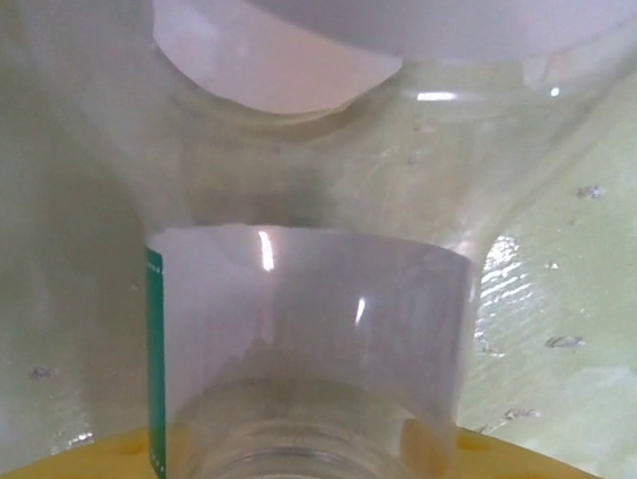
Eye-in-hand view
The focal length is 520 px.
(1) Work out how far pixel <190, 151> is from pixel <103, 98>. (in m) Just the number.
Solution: 0.018
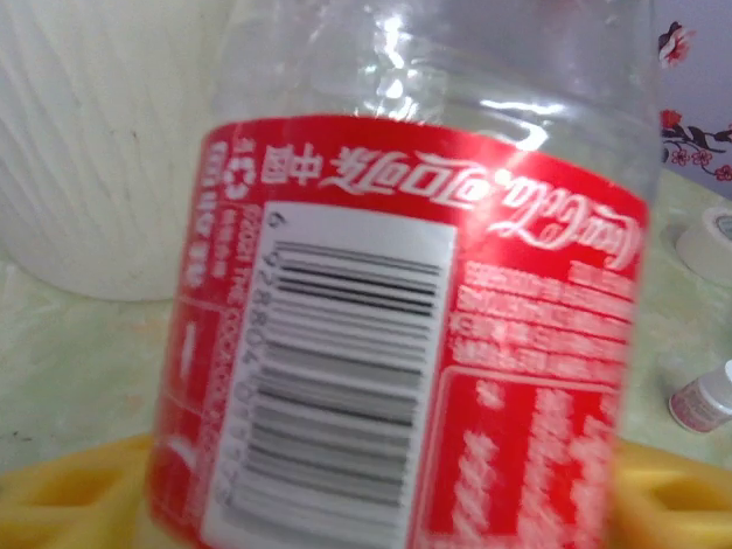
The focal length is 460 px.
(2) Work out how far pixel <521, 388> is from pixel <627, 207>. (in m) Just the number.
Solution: 0.029
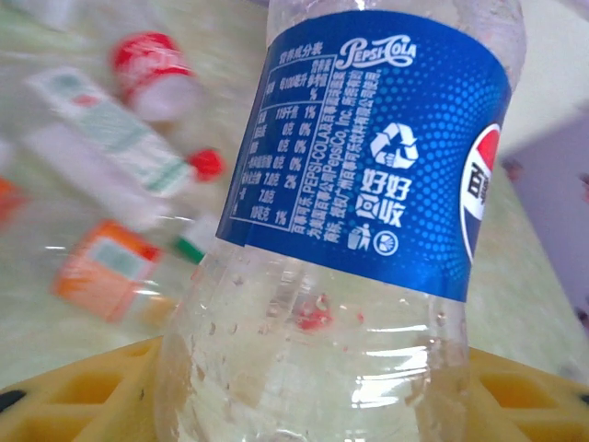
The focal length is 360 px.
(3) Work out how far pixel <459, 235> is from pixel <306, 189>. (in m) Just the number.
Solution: 0.028
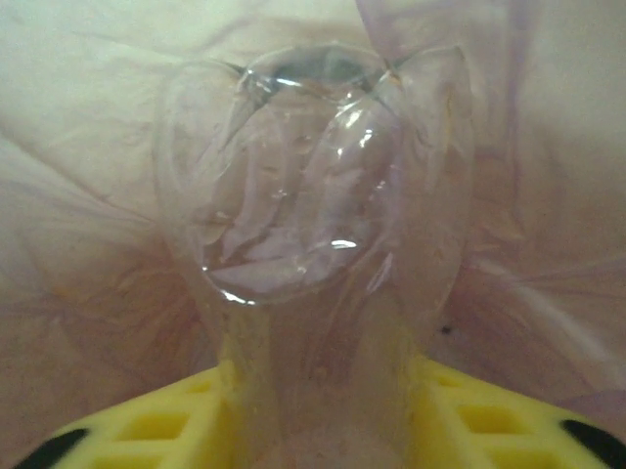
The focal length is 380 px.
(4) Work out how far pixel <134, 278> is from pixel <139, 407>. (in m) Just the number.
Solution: 0.036
